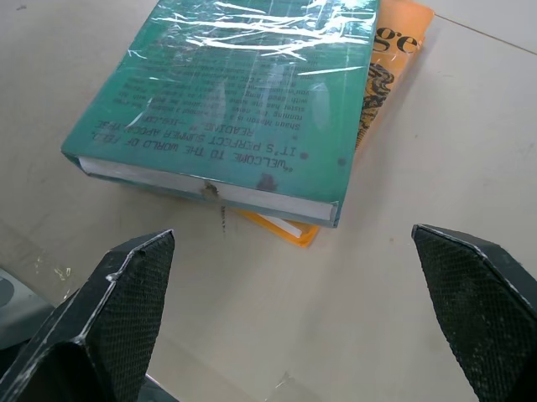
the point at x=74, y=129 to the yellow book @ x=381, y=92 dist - 18 centimetres
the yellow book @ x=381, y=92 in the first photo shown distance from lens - 20 centimetres
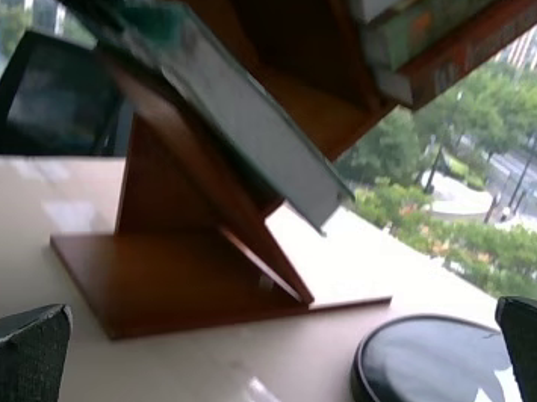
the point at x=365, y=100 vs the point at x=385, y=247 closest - the point at x=365, y=100
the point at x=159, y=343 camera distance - 38 centimetres
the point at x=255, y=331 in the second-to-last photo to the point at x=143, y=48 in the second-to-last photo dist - 17 centimetres
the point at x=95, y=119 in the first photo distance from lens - 17 centimetres
